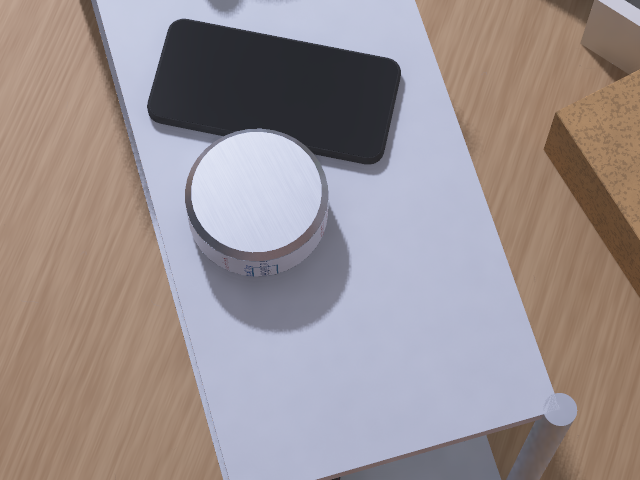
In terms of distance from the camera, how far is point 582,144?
124.6 centimetres

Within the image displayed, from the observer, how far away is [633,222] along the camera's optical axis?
4.015 ft

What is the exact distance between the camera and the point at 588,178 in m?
1.26

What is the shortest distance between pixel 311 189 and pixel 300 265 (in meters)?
0.05

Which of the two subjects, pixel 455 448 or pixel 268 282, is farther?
pixel 455 448

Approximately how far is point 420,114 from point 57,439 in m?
0.40

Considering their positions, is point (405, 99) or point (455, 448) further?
point (455, 448)

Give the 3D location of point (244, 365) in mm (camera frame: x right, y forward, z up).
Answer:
(-44, 972, -74)

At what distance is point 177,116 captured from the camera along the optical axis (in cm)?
102.0

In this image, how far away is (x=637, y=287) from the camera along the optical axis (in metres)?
1.27

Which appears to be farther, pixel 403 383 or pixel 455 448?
pixel 455 448

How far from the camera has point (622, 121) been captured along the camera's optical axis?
4.112 feet

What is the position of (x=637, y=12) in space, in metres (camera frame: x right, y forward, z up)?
(0.246, 1.283, 0.177)

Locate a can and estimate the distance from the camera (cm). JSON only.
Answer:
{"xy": [257, 202], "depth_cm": 97.1}

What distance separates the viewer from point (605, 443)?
123.6 cm

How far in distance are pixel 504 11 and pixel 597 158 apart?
0.614ft

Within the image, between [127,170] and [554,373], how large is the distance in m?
0.37

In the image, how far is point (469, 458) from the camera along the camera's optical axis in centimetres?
122.0
